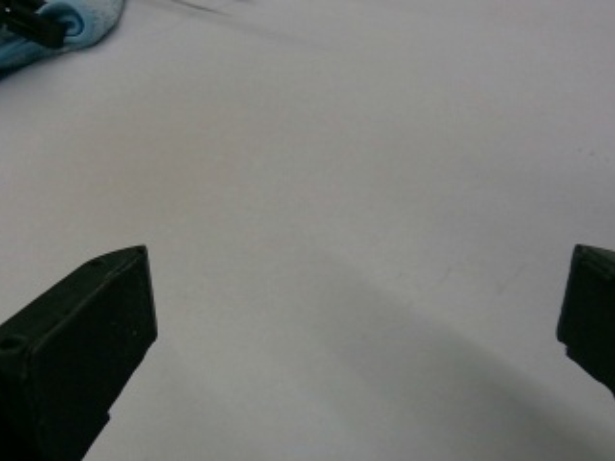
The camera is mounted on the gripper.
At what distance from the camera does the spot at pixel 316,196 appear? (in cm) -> about 19.3 centimeters
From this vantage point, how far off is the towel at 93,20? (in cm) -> about 36.8 centimeters
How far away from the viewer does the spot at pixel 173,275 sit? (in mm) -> about 187 millimeters
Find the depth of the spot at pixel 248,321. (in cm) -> about 16.3 centimeters
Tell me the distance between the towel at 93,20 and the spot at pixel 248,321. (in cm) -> about 34.3 centimeters
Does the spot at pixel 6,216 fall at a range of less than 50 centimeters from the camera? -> yes
